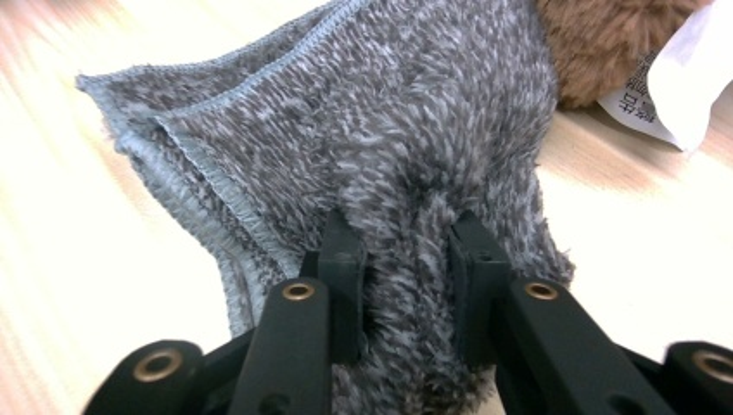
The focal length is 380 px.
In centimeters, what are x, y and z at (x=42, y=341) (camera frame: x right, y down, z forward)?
(-9.6, 4.0, 11.1)

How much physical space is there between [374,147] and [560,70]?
0.185 ft

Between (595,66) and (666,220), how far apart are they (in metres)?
0.053

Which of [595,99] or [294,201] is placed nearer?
[294,201]

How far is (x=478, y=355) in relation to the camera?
0.256 feet

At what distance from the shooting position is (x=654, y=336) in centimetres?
10.5

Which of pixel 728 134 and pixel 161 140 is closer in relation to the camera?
pixel 161 140

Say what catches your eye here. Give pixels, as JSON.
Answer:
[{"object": "cloth", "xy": [372, 130]}]

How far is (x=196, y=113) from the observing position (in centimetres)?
11.0

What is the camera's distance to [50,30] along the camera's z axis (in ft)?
0.537

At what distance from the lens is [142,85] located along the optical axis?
11.8 centimetres

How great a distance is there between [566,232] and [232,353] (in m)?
0.099

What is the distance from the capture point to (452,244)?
8.3 centimetres

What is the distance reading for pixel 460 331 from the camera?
0.079 metres

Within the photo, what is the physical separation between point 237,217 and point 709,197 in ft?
0.476

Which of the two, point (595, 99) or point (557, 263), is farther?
point (595, 99)

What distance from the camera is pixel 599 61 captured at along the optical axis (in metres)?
0.114

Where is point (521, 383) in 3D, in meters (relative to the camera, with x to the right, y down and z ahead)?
(0.026, 0.030, 0.063)
